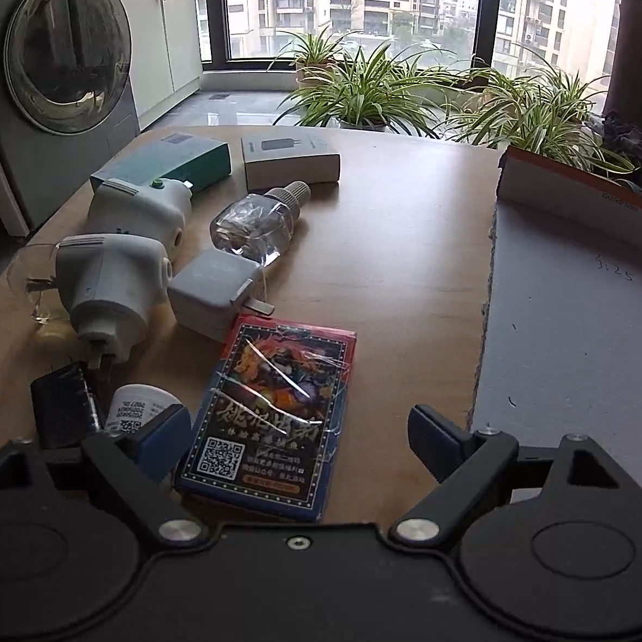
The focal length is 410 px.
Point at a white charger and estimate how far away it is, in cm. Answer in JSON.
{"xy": [213, 296], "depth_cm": 19.3}
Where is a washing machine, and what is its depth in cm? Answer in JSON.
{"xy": [55, 63], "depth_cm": 76.0}
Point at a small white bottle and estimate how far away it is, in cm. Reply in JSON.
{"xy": [140, 410], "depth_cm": 14.7}
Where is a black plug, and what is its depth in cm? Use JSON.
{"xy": [64, 410], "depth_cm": 15.7}
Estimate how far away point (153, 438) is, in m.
0.10
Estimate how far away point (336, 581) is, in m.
0.05
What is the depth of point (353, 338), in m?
0.18
